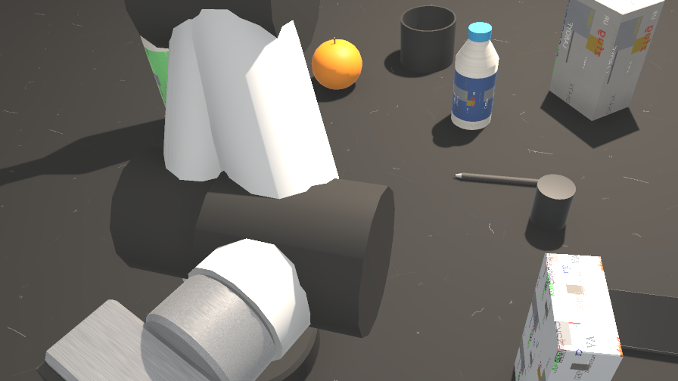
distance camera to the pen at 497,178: 73 cm
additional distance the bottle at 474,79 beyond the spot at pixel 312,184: 39 cm
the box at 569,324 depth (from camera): 39 cm
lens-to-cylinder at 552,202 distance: 64 cm
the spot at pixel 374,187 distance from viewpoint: 38 cm
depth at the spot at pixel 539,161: 76 cm
